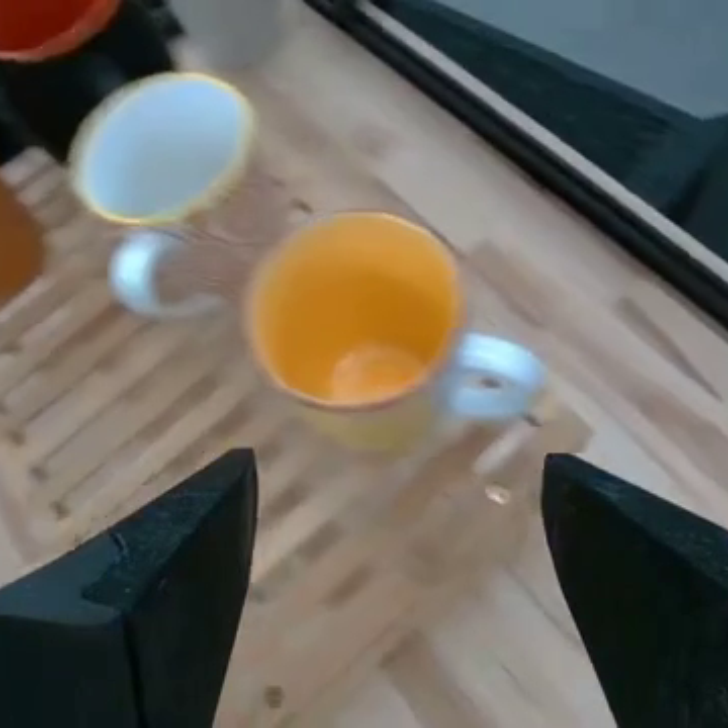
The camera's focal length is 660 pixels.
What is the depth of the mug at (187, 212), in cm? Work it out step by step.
Real span ≈ 11.0 cm
Opposite edges: (138, 83), (221, 298)
Span in pixels = √((221 - 138)² + (298 - 83)²) = 230 px
Depth = focal length · real span / span in pixels = 660 · 11.0 / 230 = 31.6 cm
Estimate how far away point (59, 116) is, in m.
0.361
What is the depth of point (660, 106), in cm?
91.9
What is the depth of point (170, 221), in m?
0.285
